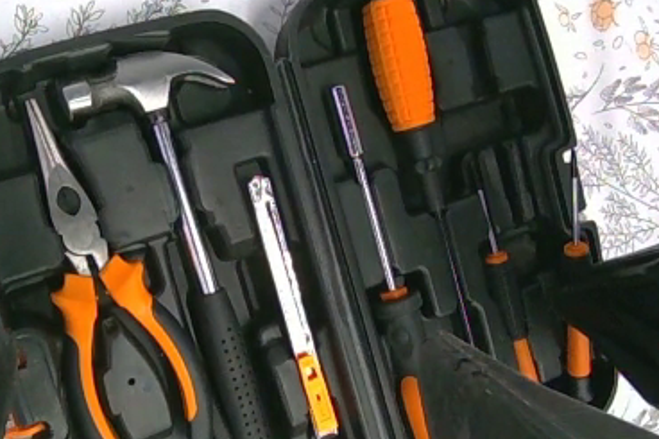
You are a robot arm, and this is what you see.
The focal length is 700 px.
Reading the image from its right edge, does the thin screwdriver at <376, 233> come later than the orange latch at <25, 432>? -> no
After swapping the positions of the orange latch at <25, 432> and the thin screwdriver at <376, 233> in an editor, which side of the thin screwdriver at <376, 233> is the orange latch at <25, 432> on, right or left? -> right
If you slide a card upward over the picture from the bottom, which of the thin screwdriver at <376, 233> or the orange latch at <25, 432> disappears later? -> the thin screwdriver
